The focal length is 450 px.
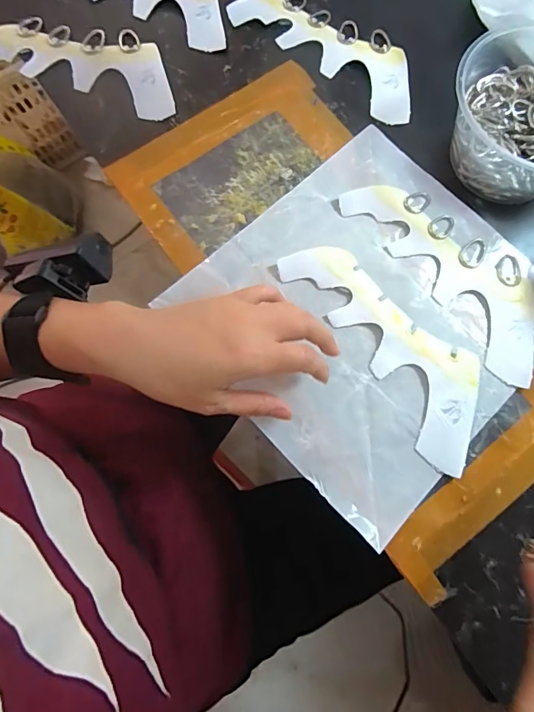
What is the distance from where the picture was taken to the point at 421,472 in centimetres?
34.4

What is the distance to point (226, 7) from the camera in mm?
438

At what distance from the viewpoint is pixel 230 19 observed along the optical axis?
17.38 inches

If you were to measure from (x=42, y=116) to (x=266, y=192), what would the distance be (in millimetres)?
1011

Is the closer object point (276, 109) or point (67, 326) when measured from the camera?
point (67, 326)

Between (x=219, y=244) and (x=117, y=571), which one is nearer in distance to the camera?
(x=117, y=571)

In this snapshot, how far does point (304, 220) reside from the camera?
0.392 metres

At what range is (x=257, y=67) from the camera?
435 millimetres

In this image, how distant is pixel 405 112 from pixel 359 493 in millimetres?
351

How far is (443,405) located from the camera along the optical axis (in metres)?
0.351

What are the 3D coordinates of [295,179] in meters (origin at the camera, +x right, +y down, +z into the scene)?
(0.027, -0.166, 0.402)

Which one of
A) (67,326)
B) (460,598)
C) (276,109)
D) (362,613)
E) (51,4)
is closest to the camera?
(67,326)

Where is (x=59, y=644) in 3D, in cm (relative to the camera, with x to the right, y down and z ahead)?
(-9.4, 13.2, 23.2)

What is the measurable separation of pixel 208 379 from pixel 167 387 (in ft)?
0.083

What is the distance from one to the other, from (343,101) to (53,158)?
3.561 feet

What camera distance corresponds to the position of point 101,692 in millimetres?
236

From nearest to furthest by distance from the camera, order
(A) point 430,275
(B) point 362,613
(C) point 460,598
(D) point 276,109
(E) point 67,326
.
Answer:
(E) point 67,326 → (C) point 460,598 → (A) point 430,275 → (D) point 276,109 → (B) point 362,613

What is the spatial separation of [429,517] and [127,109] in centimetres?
45.9

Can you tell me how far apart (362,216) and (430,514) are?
0.254 meters

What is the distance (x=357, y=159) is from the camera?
1.310 feet

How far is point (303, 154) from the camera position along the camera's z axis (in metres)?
0.407

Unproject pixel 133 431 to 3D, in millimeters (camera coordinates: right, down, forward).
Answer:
(-120, 66, 430)

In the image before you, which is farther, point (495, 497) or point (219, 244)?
point (219, 244)
